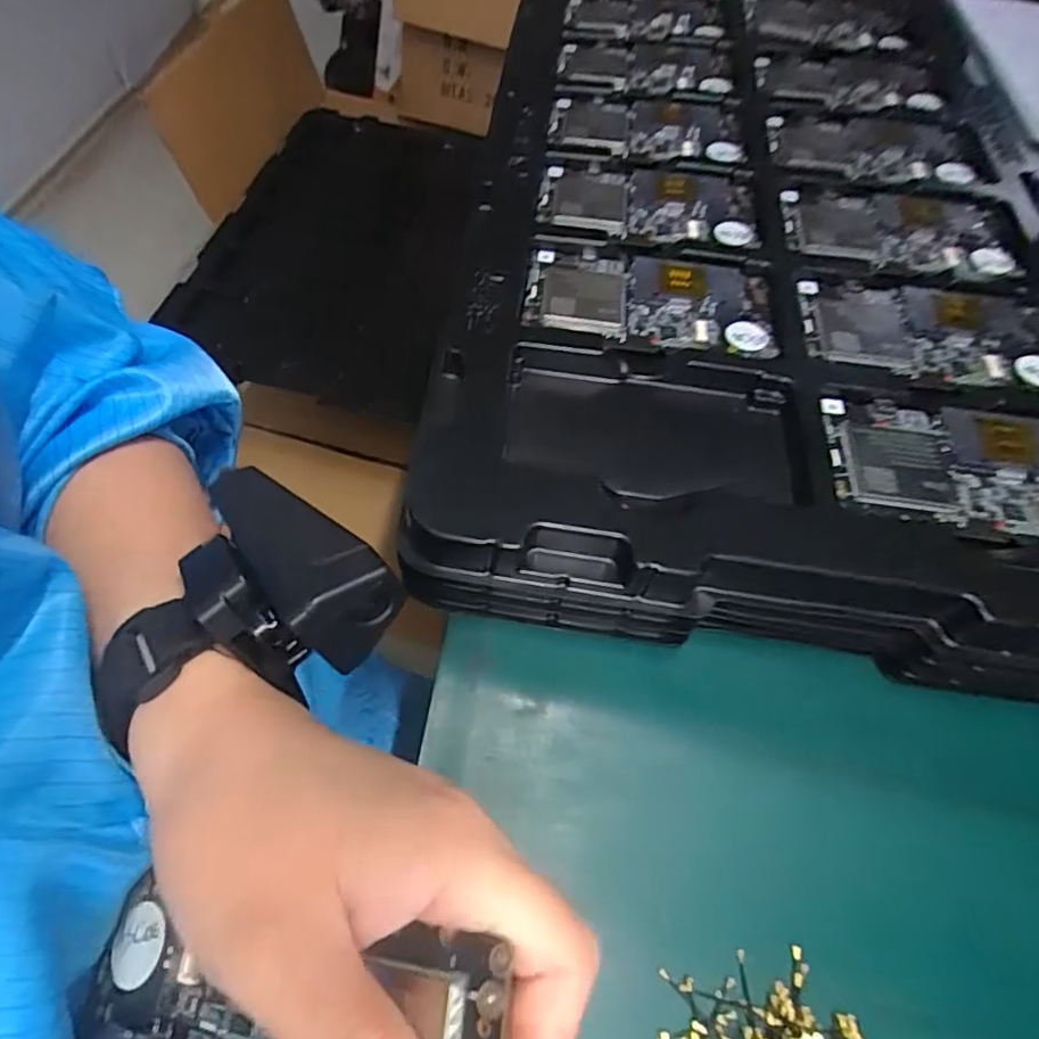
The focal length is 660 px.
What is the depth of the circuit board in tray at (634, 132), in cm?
44.2
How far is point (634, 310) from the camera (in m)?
0.34
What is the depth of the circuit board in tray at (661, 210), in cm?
39.2
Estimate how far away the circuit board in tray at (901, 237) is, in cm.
38.1
